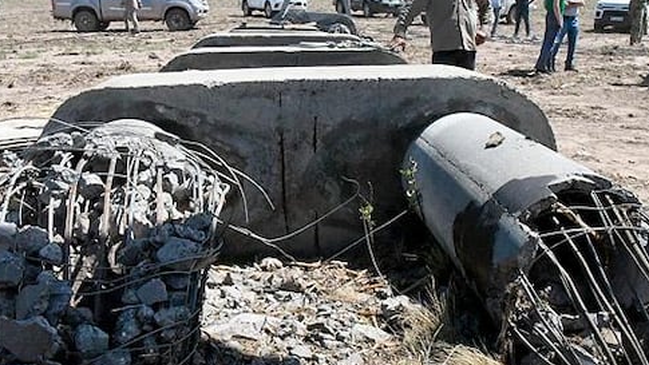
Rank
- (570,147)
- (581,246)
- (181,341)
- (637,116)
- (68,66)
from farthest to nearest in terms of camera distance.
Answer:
(68,66) > (637,116) > (570,147) > (581,246) > (181,341)

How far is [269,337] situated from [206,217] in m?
0.76

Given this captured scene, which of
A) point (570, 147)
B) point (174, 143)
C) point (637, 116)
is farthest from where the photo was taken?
point (637, 116)

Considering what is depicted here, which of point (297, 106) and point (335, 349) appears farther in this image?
point (297, 106)

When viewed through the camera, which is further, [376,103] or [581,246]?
[376,103]

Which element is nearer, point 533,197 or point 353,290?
point 533,197

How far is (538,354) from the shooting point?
10.8 feet

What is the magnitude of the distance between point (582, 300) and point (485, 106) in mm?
1907

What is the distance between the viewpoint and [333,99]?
16.6 feet

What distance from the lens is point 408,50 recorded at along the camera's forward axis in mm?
17857

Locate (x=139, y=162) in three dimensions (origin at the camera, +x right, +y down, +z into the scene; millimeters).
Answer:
(-878, -95, 3749)

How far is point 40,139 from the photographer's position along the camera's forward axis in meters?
4.00

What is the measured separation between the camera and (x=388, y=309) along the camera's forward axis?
427cm

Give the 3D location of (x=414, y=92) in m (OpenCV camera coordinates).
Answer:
(0.57, -0.57, 5.13)

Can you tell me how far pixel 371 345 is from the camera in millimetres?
3886

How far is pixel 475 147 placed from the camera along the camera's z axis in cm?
431

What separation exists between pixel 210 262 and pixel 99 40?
19.5 metres

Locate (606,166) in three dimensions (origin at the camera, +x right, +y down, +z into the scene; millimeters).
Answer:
(2732, -153, 7752)

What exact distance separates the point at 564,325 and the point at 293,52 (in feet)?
14.3

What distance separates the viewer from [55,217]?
335cm

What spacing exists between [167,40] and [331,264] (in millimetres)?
17042

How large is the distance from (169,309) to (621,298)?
6.63 feet

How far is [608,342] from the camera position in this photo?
11.1 feet
